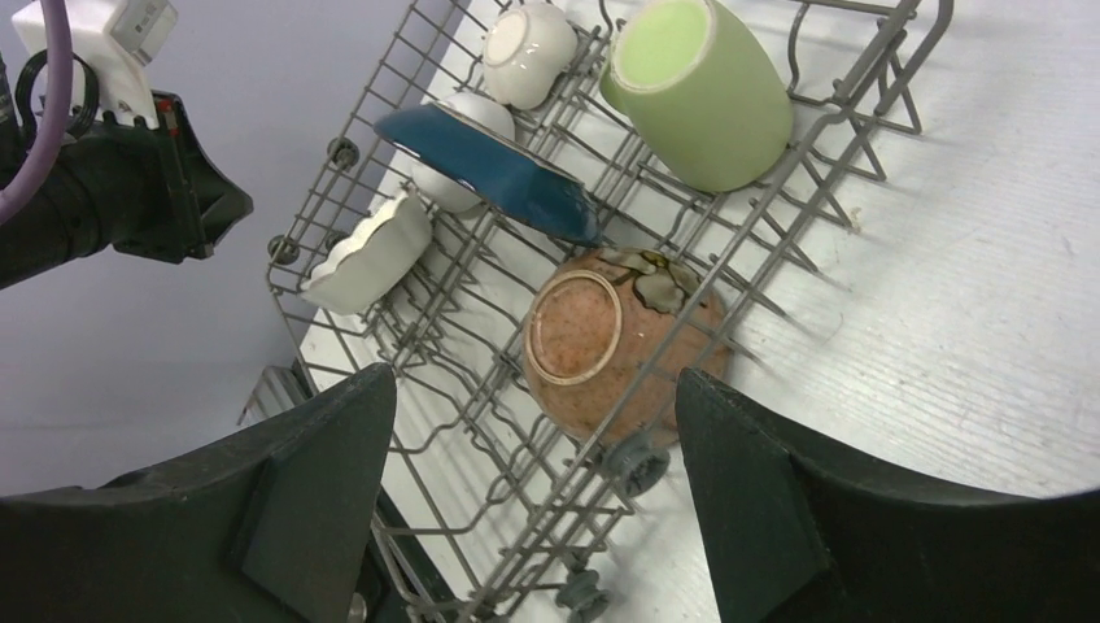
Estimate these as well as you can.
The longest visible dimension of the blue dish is 143 mm.
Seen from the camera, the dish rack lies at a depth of 397 mm.
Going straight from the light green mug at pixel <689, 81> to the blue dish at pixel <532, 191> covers 96 mm.
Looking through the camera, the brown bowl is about 300 mm away.
